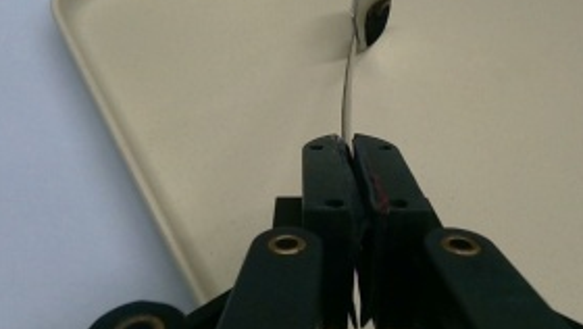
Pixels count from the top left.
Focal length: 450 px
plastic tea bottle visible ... NO
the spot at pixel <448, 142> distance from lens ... 20 cm
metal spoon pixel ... <359, 36>
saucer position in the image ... not in this picture
